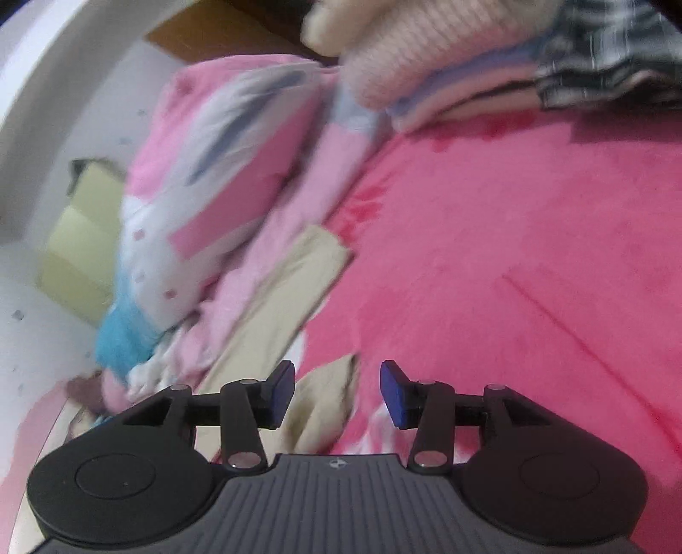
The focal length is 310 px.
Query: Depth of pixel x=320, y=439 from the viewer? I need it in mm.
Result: About 202 mm.
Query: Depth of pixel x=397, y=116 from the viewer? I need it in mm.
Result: About 381 mm.
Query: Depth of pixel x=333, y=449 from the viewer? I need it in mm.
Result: About 200 mm.
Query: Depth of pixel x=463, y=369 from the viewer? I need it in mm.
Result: About 163 mm.
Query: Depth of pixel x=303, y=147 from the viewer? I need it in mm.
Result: About 510 mm.
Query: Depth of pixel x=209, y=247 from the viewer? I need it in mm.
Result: About 527 mm.
